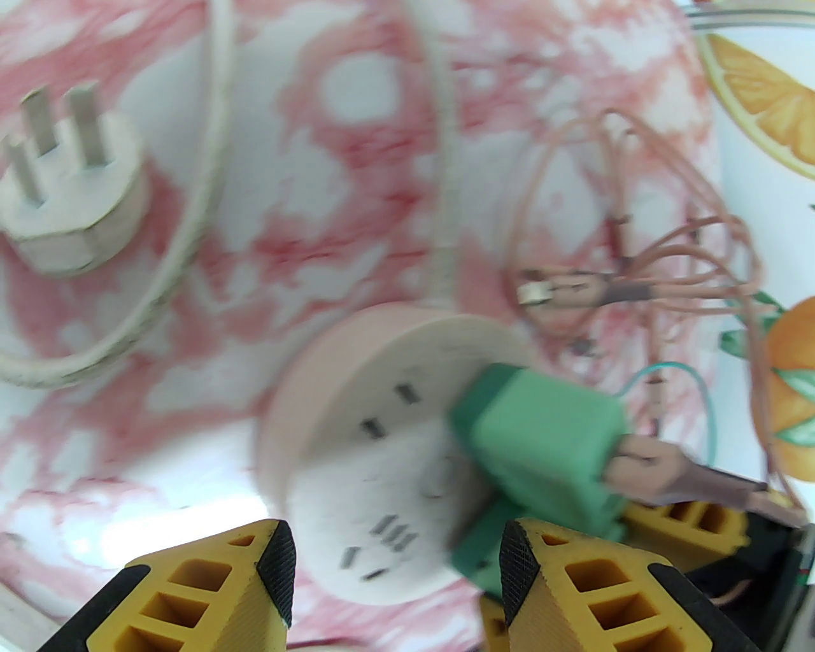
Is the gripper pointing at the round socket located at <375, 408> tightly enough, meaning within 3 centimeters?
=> yes
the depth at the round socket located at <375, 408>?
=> The estimated depth of the round socket located at <375, 408> from the camera is 10.6 centimeters.
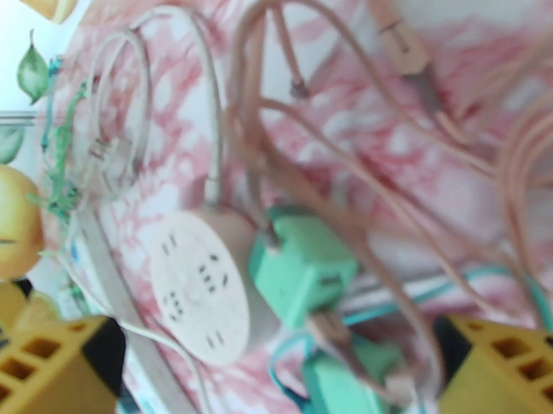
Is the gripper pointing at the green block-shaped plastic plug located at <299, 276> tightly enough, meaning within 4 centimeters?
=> yes
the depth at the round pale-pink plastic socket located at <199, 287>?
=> The estimated depth of the round pale-pink plastic socket located at <199, 287> from the camera is 19.4 centimeters.
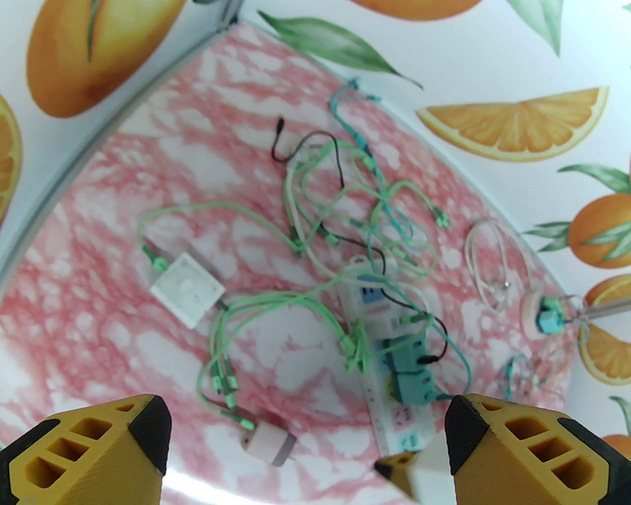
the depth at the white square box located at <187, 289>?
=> The estimated depth of the white square box from the camera is 30.1 centimeters.
